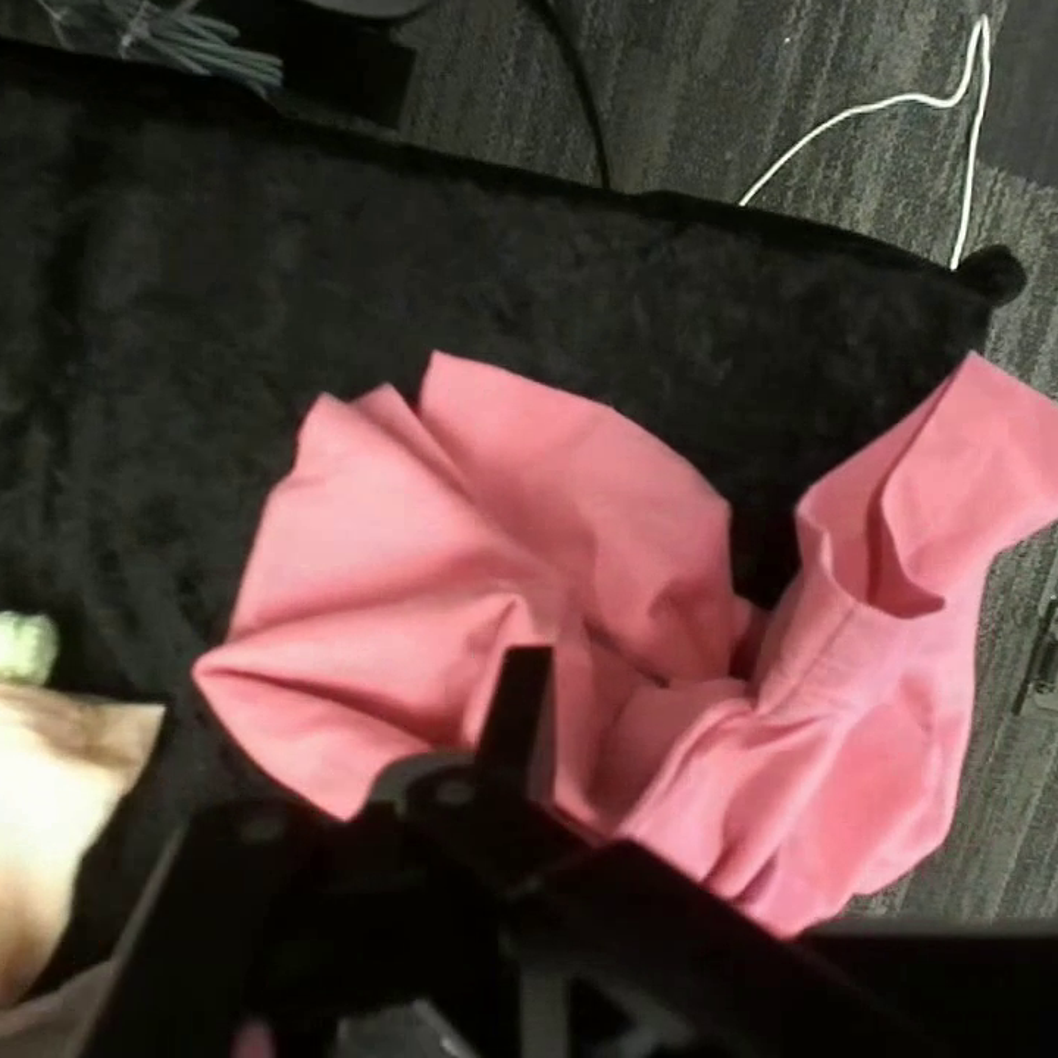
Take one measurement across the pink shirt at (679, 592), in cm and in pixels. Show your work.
Real size ≈ 17.4 cm
Opposite edges: (277, 487), (972, 669)
Size in the image = √((972 - 277)² + (669 - 487)²) = 718 px
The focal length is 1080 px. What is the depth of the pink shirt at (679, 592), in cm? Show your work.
Depth = focal length · real size / size in the image = 1080 · 17.4 / 718 = 26.2 cm
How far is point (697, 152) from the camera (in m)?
1.19
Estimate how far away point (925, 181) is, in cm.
125.2
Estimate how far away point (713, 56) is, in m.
1.17
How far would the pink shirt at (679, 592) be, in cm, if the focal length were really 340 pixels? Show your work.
Depth = focal length · real size / size in the image = 340 · 17.4 / 718 = 8.2 cm
